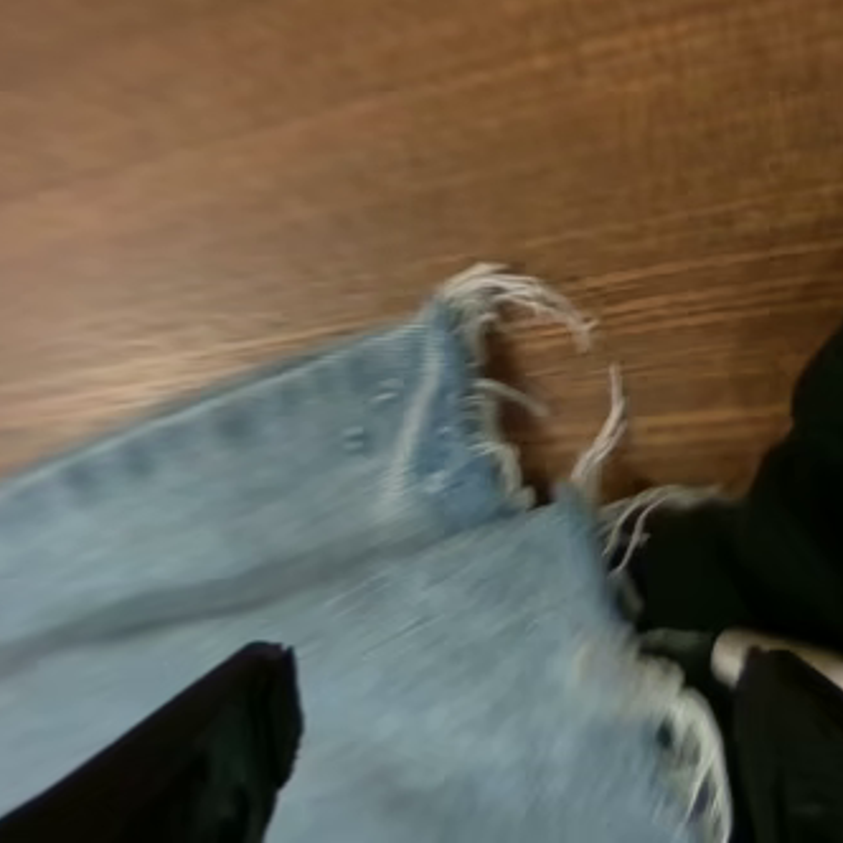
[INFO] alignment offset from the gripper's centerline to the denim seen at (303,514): 4.5 centimetres to the left, 2.4 centimetres down
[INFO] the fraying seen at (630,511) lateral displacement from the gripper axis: 2.0 centimetres to the right
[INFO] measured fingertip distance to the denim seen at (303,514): 8.7 centimetres
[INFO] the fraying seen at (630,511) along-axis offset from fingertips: 5.5 centimetres
